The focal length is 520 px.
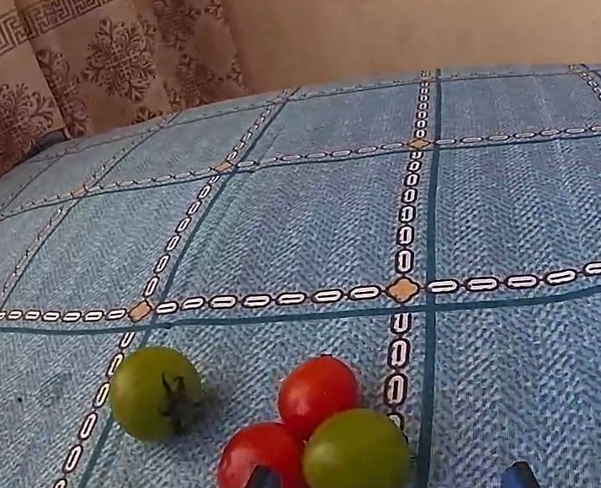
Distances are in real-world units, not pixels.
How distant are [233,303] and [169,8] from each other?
3.078 feet

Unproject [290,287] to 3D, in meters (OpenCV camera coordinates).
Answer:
(-0.004, 0.018, 0.224)

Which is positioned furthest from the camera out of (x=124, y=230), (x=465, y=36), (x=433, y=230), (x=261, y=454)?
(x=465, y=36)

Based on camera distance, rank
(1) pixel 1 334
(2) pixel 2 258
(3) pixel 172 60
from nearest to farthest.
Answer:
1. (1) pixel 1 334
2. (2) pixel 2 258
3. (3) pixel 172 60

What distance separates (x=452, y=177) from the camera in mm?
255

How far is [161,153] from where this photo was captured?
0.402 meters

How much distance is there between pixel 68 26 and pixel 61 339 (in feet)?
2.024

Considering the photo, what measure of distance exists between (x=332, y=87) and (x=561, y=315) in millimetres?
317

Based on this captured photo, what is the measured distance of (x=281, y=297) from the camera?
22.1cm

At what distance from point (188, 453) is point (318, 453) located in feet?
0.207

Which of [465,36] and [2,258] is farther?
[465,36]

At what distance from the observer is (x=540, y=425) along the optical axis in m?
0.137

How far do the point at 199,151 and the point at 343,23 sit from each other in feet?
2.377

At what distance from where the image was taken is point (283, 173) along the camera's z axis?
30.7 centimetres

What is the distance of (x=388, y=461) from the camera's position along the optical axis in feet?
0.409

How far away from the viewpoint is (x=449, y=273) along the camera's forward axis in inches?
7.91

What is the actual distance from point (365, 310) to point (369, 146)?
14.4cm

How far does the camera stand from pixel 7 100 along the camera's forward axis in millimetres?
580

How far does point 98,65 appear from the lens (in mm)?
728

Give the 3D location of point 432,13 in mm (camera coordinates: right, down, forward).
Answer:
(230, -455, 912)

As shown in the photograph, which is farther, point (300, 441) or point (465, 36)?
point (465, 36)

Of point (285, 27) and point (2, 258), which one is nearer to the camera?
point (2, 258)

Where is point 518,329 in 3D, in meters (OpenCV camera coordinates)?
(0.076, 0.029, 0.170)
